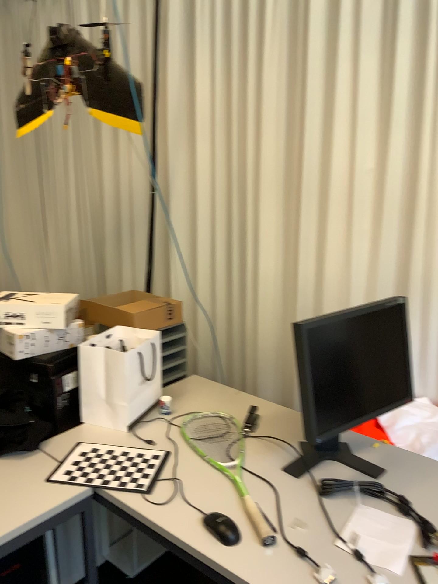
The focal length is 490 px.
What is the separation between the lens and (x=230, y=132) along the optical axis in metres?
2.17

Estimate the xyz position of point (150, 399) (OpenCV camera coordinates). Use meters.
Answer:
(-0.26, 0.43, 1.85)

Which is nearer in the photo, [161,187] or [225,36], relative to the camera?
[225,36]

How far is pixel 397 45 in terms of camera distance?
1681 millimetres

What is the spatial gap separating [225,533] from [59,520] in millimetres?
509

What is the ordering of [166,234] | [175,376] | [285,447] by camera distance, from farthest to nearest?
1. [166,234]
2. [175,376]
3. [285,447]

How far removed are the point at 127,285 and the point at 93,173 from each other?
678 millimetres

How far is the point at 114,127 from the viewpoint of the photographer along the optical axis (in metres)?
1.86

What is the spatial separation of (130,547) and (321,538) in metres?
1.10

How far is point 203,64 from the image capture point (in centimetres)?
220

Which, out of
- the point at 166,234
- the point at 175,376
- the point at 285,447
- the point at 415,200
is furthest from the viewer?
the point at 166,234

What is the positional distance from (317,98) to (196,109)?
2.07 feet

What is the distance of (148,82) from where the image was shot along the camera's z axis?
241 centimetres

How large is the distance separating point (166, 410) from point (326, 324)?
80 cm

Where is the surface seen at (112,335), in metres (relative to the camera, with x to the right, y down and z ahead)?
(-0.41, 0.19, 1.89)

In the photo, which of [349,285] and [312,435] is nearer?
[312,435]

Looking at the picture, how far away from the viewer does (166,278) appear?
101 inches

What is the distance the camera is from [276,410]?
1882 millimetres

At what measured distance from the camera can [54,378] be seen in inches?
70.9

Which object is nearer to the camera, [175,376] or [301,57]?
[301,57]

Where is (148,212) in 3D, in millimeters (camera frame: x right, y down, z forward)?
(-370, -389, 2572)

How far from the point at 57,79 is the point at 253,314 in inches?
49.7

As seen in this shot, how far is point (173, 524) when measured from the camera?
125 cm
